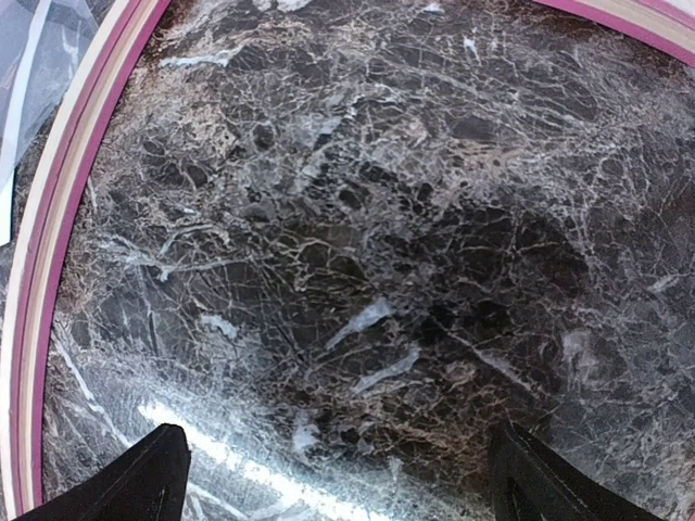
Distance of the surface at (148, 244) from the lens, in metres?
Approximately 0.133m.
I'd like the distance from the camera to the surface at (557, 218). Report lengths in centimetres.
Somewhere near 9.7cm.
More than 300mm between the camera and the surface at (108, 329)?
nope
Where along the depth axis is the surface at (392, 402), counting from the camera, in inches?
Roughly 4.1in from the viewpoint.
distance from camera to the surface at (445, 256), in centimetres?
Its depth is about 10.5cm.
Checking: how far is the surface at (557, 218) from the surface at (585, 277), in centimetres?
Around 1.9cm.
